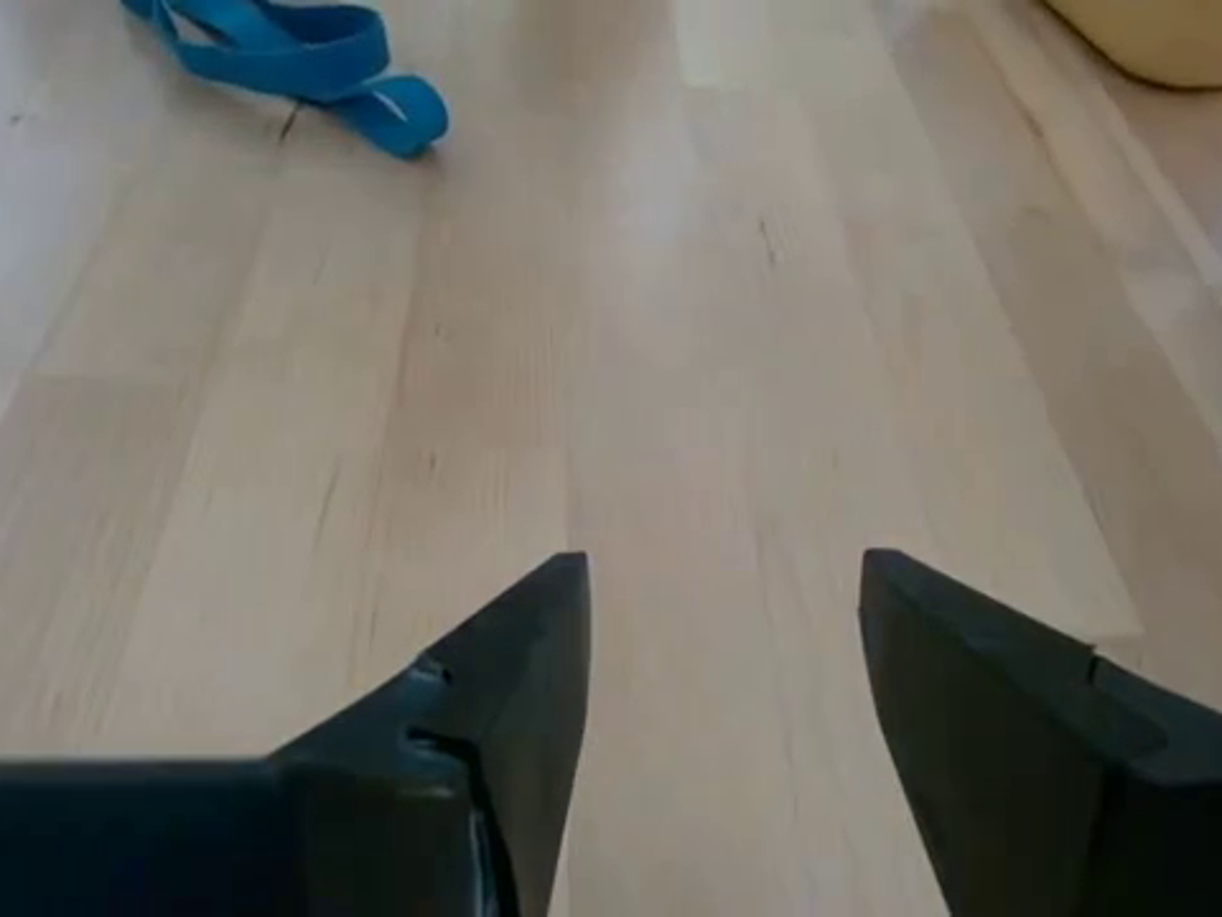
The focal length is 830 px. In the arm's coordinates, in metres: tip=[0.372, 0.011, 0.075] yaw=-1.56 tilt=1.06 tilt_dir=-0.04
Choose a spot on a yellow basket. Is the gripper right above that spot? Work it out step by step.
Yellow basket: pixel (1215, 39)
Going straight down, the gripper lands at: (657, 796)
Error right in the image ≈ 0.229 m
Error up in the image ≈ 0.297 m
Image right, in the arm's axes = (cos(yaw), sin(yaw)) = (cos(-1.56), sin(-1.56)) = (0.011, -1.000)
Image up, in the arm's axes = (-sin(yaw), cos(yaw)) = (1.000, 0.011)
Move = error right × image right + error up × image up = 0.229 × (0.011, -1.000) + 0.297 × (1.000, 0.011) = (0.300, -0.226) m
Target = tip + move = (0.372, 0.011) + (0.300, -0.226) = (0.672, -0.215) m
Length of the move = √(0.300² + (-0.226)²) = 0.376 m
Lined up (within 0.02 m)? 0.376 ≥ 0.02, so no
